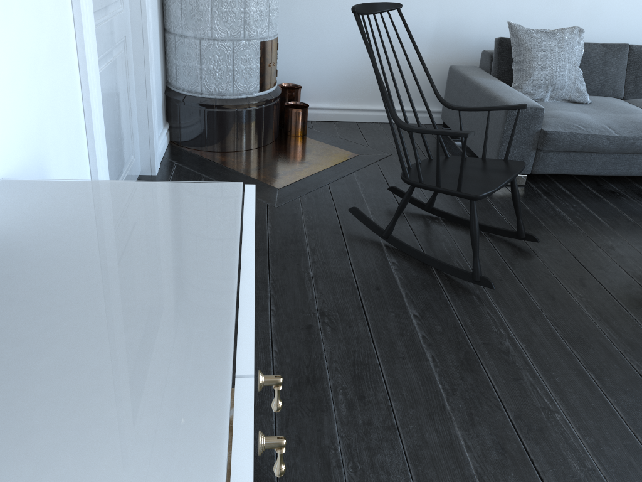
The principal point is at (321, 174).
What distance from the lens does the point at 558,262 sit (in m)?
2.45

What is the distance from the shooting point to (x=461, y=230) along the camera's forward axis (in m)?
2.68

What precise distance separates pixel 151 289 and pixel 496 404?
869 cm

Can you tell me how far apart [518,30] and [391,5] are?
4.36ft

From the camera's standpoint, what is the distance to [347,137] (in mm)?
3825

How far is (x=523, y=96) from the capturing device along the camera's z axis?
320 cm

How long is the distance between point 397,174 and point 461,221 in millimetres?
651

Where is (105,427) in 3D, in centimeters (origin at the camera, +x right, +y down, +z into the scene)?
(-325, 379, 831)

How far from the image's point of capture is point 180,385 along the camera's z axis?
886cm

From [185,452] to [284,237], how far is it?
23.7ft

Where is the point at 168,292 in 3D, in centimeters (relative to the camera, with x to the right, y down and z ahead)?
(-265, 204, 957)

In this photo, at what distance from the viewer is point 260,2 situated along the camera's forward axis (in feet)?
10.5

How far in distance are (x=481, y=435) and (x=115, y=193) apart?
942 centimetres

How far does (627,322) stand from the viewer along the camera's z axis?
208 centimetres

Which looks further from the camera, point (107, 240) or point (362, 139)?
point (107, 240)

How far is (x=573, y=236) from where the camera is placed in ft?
8.83

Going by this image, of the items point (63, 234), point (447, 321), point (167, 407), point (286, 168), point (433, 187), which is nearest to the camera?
point (447, 321)

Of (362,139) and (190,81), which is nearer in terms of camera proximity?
(190,81)

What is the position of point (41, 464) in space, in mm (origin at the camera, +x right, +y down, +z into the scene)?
(-3958, 4081, 7805)

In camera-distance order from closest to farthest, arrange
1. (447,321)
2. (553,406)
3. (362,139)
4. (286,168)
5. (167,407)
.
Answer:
(553,406) < (447,321) < (286,168) < (362,139) < (167,407)

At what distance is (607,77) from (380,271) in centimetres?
250

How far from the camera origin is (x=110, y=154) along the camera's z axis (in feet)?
7.73

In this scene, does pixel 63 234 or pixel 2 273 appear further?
pixel 63 234
